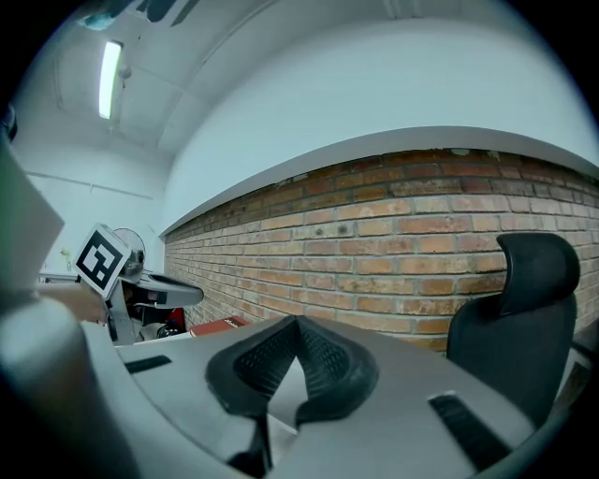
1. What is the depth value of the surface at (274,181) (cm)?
Around 54.1 centimetres
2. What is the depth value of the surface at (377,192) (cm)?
Around 39.6 centimetres
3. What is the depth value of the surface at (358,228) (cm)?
Around 41.8 centimetres
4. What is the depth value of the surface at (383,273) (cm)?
Around 36.9 centimetres
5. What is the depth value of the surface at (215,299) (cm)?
Around 79.3 centimetres
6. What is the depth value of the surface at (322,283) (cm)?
Around 46.1 centimetres
